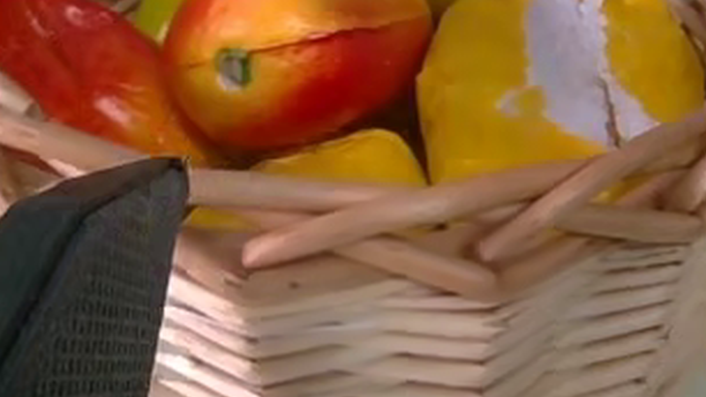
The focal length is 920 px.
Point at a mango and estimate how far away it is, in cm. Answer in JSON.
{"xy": [298, 47], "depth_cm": 20.3}
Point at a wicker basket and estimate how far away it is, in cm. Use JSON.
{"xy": [432, 356], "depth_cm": 14.0}
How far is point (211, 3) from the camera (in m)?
0.209
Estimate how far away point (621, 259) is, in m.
0.137
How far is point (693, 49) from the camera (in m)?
0.218
